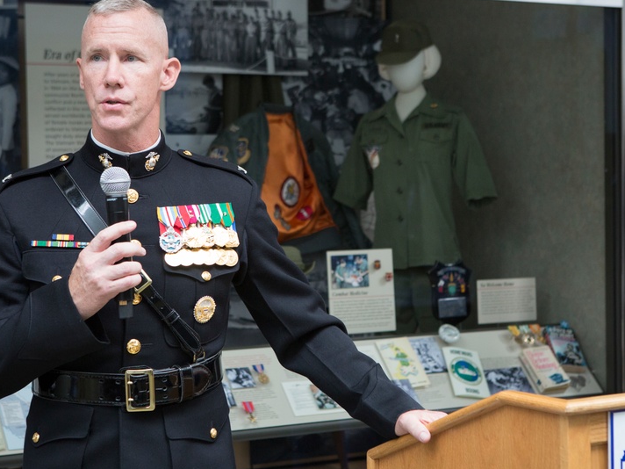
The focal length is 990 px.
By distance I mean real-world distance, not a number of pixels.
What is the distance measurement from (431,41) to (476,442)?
2.44 meters

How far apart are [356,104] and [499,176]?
63 cm

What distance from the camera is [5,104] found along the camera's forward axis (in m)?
3.29

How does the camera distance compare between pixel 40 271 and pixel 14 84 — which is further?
pixel 14 84

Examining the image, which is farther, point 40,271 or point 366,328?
point 366,328

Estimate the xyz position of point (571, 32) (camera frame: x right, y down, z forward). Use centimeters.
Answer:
(101, -79, 383)

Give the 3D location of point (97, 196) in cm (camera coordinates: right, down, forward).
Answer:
(-36, -6, 164)

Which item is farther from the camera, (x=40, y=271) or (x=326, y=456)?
(x=326, y=456)

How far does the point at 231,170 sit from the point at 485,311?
2.22 m

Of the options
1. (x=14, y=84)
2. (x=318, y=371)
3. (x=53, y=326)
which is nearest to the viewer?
(x=53, y=326)

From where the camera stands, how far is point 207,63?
353 cm

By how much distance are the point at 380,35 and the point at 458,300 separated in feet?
3.45

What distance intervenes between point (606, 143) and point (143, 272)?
9.10 feet

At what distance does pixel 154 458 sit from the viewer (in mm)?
1576

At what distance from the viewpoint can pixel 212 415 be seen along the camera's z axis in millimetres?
1648

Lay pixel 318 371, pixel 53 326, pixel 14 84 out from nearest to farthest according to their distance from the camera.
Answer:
1. pixel 53 326
2. pixel 318 371
3. pixel 14 84

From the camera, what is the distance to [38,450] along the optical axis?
1.59 meters

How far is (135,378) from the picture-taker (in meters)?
1.54

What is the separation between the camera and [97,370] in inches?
61.4

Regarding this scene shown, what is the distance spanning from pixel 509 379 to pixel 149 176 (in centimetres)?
240

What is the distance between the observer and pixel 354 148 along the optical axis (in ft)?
12.2

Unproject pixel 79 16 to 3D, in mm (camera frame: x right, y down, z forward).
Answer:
(-778, -728, 3283)

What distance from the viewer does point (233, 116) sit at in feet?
11.7
